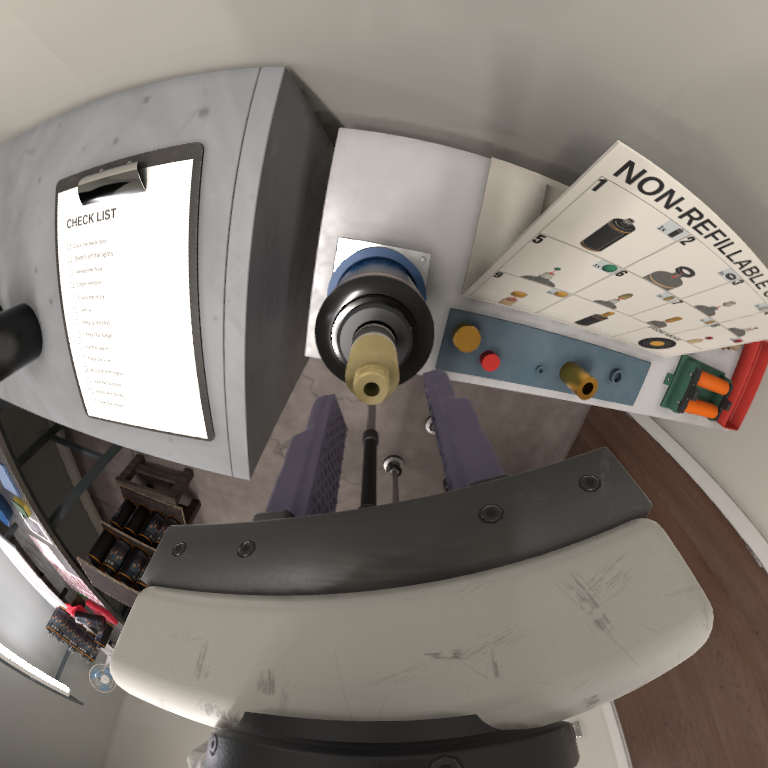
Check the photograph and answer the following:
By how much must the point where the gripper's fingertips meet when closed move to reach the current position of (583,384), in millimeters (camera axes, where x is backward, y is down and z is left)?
(-255, -7, -281)

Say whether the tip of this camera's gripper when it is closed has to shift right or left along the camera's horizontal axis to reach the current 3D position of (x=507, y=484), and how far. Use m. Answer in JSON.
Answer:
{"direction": "right", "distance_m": 0.025}

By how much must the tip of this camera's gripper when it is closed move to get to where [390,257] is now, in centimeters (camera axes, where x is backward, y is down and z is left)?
(-18.9, -14.5, -0.7)

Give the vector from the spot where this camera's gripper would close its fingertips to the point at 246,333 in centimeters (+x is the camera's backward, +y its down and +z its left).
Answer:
(-14.4, -5.7, 13.2)

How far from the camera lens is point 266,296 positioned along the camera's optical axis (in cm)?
33.7

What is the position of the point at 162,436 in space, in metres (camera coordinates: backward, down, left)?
(-0.348, 0.066, 0.279)

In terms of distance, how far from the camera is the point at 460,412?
0.109m

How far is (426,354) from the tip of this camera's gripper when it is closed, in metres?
0.099

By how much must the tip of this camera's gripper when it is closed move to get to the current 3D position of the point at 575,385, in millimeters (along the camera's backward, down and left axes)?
(-264, -6, -273)

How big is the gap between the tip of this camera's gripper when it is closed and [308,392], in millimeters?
1221

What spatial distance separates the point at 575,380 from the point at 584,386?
3.6 centimetres

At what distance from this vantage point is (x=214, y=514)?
5.531 ft

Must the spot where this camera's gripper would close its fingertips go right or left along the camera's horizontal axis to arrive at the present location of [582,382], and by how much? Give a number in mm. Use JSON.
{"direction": "right", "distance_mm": 278}

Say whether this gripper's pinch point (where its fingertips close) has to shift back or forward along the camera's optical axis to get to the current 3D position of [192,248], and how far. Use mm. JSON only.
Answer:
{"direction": "forward", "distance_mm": 100}

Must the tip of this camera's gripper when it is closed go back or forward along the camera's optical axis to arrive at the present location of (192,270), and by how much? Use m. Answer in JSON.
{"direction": "forward", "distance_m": 0.109}

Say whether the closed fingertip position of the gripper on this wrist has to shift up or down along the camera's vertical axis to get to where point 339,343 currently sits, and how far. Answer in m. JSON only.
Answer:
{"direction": "up", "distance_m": 0.036}

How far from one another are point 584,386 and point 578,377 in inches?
1.43

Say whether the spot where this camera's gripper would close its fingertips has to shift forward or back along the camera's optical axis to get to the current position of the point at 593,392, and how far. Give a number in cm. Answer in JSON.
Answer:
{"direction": "forward", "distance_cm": 26.1}

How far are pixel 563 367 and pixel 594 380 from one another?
0.194 feet

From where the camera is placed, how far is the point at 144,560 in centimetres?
111.4
